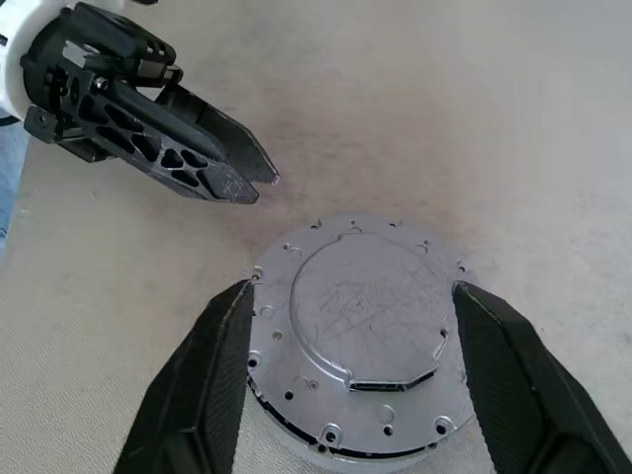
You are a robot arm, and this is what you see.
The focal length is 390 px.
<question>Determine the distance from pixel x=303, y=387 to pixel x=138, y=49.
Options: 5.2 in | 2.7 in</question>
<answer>5.2 in</answer>
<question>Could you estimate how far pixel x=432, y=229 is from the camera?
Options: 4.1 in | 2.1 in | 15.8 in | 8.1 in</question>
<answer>8.1 in</answer>
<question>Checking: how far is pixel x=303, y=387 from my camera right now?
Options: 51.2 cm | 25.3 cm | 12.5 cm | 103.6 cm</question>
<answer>12.5 cm</answer>
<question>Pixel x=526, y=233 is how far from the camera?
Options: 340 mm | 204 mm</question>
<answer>204 mm</answer>
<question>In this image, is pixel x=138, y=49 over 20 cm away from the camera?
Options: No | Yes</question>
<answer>No</answer>
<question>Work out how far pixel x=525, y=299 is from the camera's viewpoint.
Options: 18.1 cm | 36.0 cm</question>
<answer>18.1 cm</answer>
